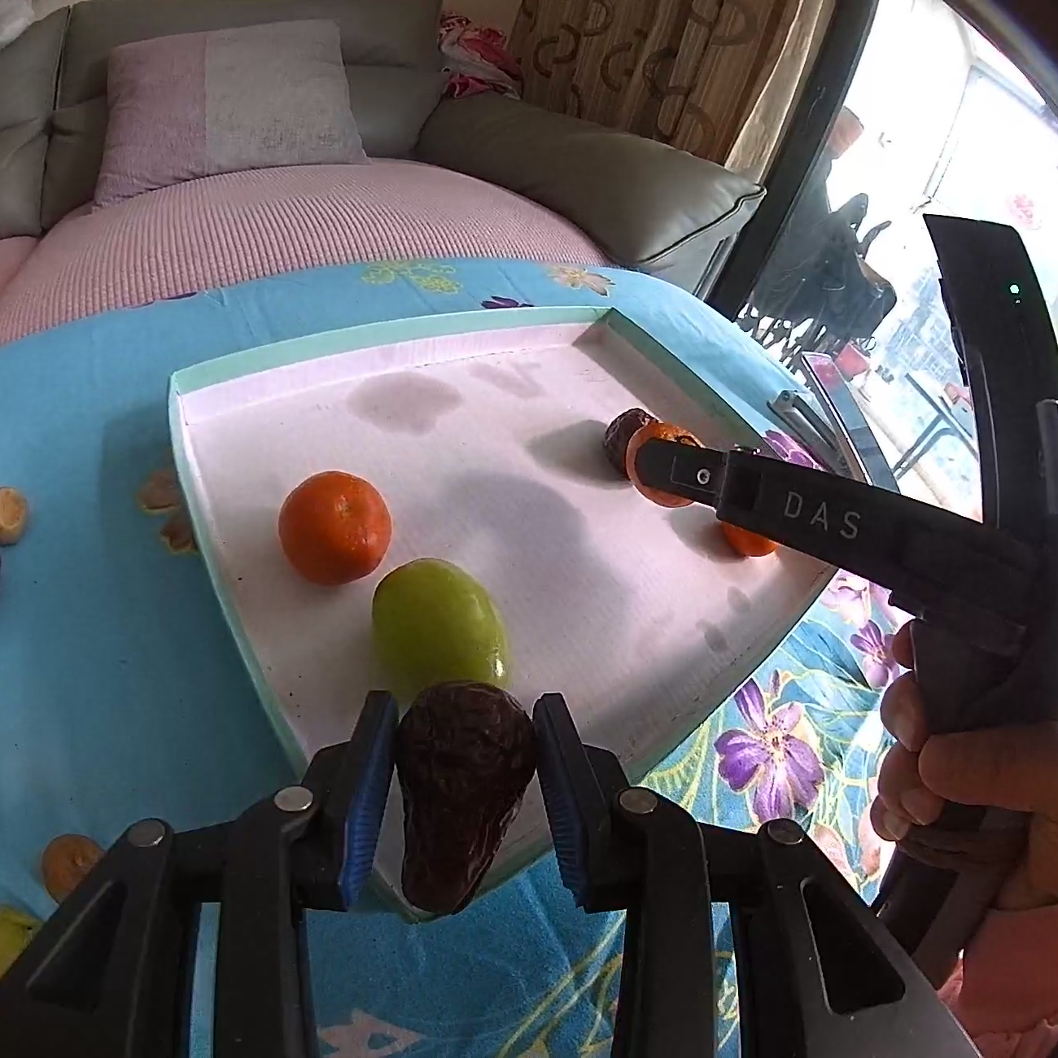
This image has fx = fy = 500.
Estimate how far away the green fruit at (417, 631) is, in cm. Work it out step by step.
Actual size ~ 3.8 cm
Endpoints: (372, 640), (500, 616)
Size in pixels = sqrt((500 - 372)**2 + (640 - 616)**2) = 130 px
Depth = focal length * actual size / size in pixels = 500 * 3.8 / 130 = 14.6 cm
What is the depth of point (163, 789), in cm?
12.5
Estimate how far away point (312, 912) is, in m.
0.116
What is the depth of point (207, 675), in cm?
14.9
